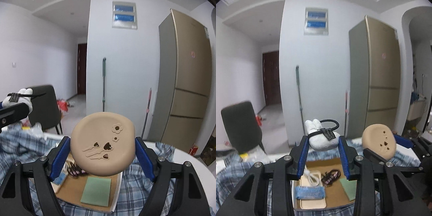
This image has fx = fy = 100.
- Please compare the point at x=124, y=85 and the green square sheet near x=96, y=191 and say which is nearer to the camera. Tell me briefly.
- The green square sheet near x=96, y=191, it seems.
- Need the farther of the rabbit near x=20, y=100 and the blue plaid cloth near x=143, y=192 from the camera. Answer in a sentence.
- That would be the blue plaid cloth.
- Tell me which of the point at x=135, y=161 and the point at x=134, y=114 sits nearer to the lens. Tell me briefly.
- Should be the point at x=135, y=161.
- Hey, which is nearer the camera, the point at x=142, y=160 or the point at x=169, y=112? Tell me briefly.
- The point at x=142, y=160, I think.
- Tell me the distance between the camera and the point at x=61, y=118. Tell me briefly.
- Somewhere near 218.9 cm.
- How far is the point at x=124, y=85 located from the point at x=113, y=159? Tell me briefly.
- approx 124.4 cm
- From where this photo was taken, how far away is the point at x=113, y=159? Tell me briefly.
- Around 9.5 cm.
